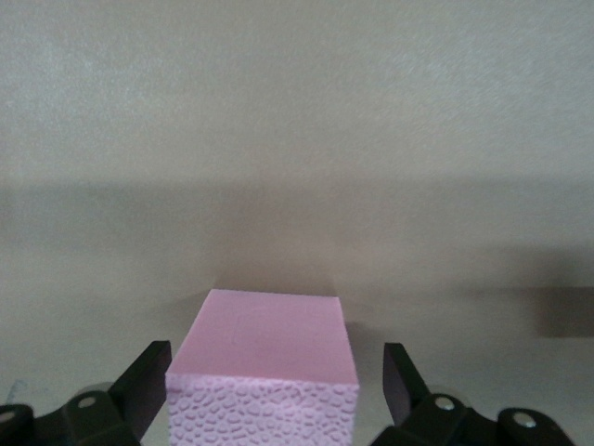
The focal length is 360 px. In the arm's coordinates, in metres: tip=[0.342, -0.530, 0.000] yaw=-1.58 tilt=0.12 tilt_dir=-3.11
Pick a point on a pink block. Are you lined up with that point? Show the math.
Pink block: at (264, 352)
Going straight down, the gripper lands at: (278, 351)
Error right in the image: about -0.001 m
Error up in the image: about 0.029 m
Image right, in the arm's axes = (cos(yaw), sin(yaw)) = (cos(-1.58), sin(-1.58)) = (-0.009, -1.000)
Image up, in the arm's axes = (-sin(yaw), cos(yaw)) = (1.000, -0.009)
Move = error right * image right + error up * image up = -0.001 * (-0.009, -1.000) + 0.029 * (1.000, -0.009) = (0.029, 0.001) m
Goal = tip + move = (0.342, -0.530) + (0.029, 0.001) = (0.371, -0.529) m
Distance to move = sqrt(0.029^2 + 0.001^2) = 0.029 m
Lined up (within 0.02 m)? 0.029 >= 0.02, so no
